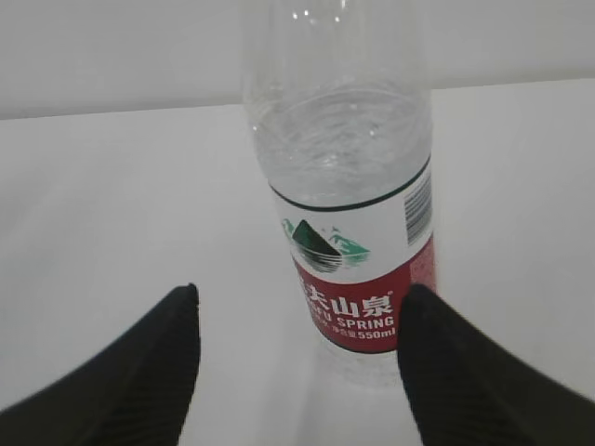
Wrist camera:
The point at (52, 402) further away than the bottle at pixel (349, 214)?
No

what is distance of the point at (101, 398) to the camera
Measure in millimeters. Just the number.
72

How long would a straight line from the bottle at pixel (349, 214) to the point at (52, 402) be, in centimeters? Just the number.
9.4

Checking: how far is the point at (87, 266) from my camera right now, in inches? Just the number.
12.9

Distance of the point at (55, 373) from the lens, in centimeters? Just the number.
26.2

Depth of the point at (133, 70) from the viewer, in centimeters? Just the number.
49.6

